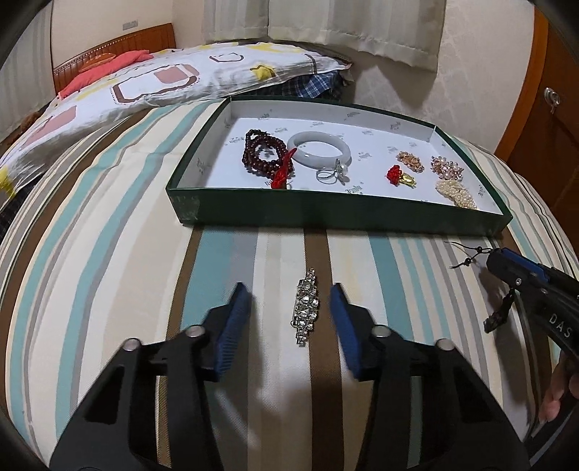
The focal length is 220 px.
**Depth to the point at (250, 311), please.**
12.0 cm

**depth from camera for the point at (255, 299)**
12.6 cm

**dist the point at (277, 304) to the point at (268, 335)?**
2.0 cm

